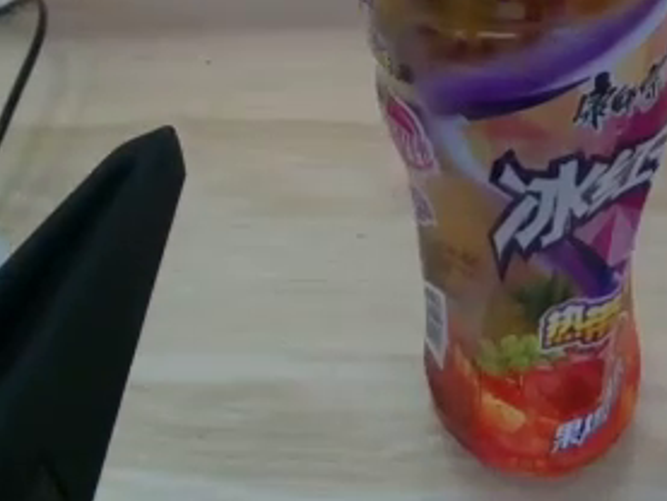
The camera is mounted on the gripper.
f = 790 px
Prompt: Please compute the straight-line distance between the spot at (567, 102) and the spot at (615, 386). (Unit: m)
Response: That's roughly 0.109 meters.

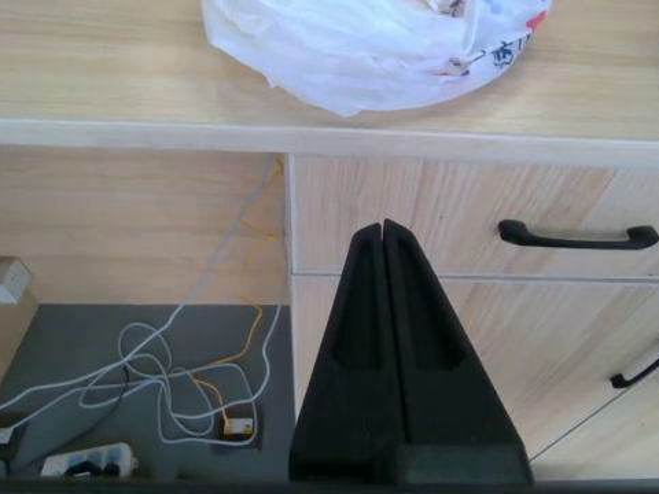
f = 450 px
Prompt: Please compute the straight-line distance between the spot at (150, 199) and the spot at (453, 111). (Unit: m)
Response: That's roughly 0.806 meters.

